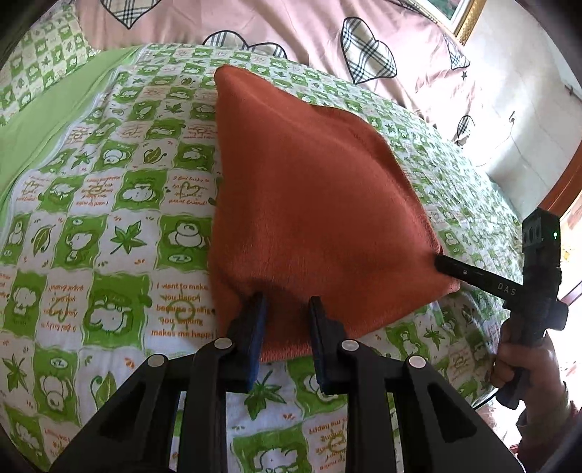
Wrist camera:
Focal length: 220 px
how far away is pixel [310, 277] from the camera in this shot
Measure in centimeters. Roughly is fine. 13
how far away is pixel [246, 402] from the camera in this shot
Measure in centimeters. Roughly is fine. 9
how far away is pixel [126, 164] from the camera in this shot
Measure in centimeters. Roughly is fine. 16
